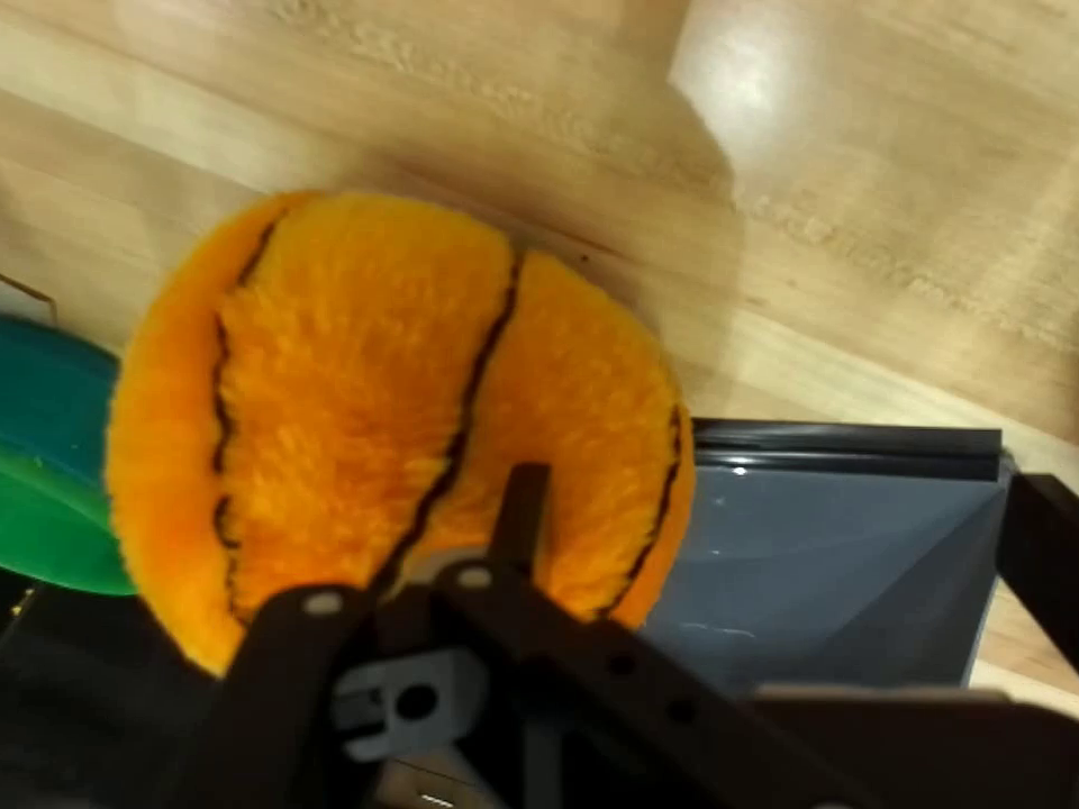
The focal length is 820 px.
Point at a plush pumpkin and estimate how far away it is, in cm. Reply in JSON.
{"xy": [370, 382], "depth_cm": 15.1}
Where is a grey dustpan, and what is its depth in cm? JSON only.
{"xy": [813, 561], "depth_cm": 29.1}
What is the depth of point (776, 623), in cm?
34.1
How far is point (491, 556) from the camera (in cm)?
12.0
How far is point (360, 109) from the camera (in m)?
0.189
